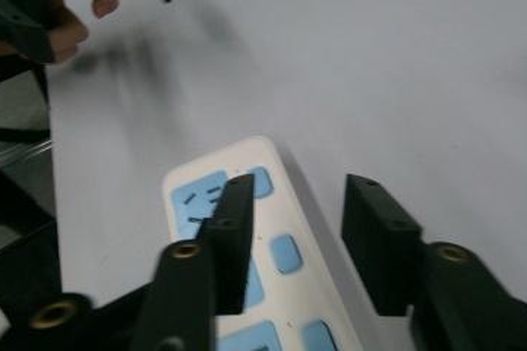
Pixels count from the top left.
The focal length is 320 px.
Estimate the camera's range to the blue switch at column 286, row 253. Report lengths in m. 0.15 meters.
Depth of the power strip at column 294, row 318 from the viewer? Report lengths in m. 0.14 meters.
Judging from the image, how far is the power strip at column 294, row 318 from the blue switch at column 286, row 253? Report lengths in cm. 3 centimeters.
